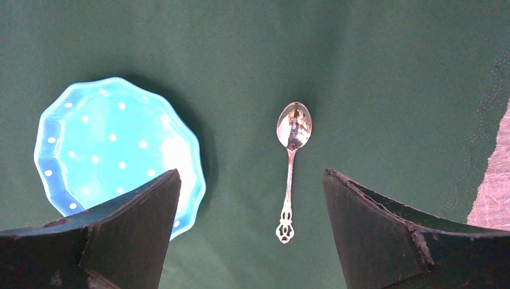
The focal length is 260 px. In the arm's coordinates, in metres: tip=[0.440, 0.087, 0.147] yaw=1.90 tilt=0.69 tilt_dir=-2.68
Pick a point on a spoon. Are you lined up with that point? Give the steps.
Spoon: at (294, 120)
Spot straight below the gripper: (265, 135)
Error right in the image ≈ 0.029 m
Error up in the image ≈ 0.021 m
Image right, in the arm's axes = (cos(yaw), sin(yaw)) = (cos(1.90), sin(1.90)) = (-0.323, 0.946)
Image up, in the arm's axes = (-sin(yaw), cos(yaw)) = (-0.946, -0.323)
Move = error right × image right + error up × image up = 0.029 × (-0.323, 0.946) + 0.021 × (-0.946, -0.323) = (-0.029, 0.021) m
Target = tip + move = (0.440, 0.087) + (-0.029, 0.021) = (0.411, 0.108) m
Length of the move = √((-0.029)² + 0.021²) = 0.036 m
Lined up (within 0.02 m)? 0.036 ≥ 0.02, so no
